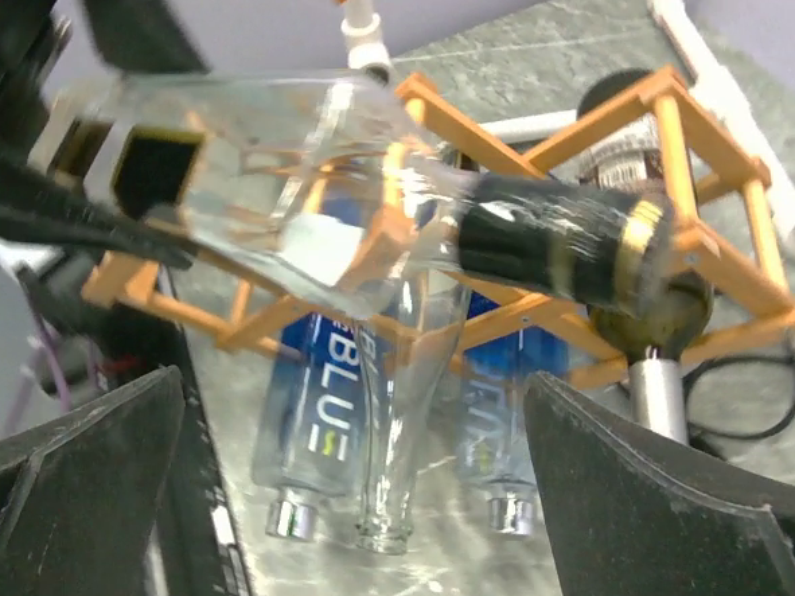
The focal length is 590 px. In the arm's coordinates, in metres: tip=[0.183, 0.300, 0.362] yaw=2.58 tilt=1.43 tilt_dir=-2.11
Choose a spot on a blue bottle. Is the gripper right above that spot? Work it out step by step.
Blue bottle: at (494, 459)
Where the gripper would land: (439, 578)
Gap right in the picture ≈ 0.046 m
Gap up in the picture ≈ 0.061 m
Picture right, in the arm's axes = (cos(yaw), sin(yaw)) = (cos(2.58), sin(2.58)) = (-0.846, 0.533)
Picture up, in the arm's axes = (-sin(yaw), cos(yaw)) = (-0.533, -0.846)
Move = gap right · picture right + gap up · picture up = 0.046 · (-0.846, 0.533) + 0.061 · (-0.533, -0.846) = (-0.071, -0.027) m
Target = tip + move = (0.183, 0.300) + (-0.071, -0.027) = (0.112, 0.273) m
Distance to move = √((-0.071)² + (-0.027)²) = 0.076 m
Lined up (within 0.02 m)? 0.076 ≥ 0.02, so no
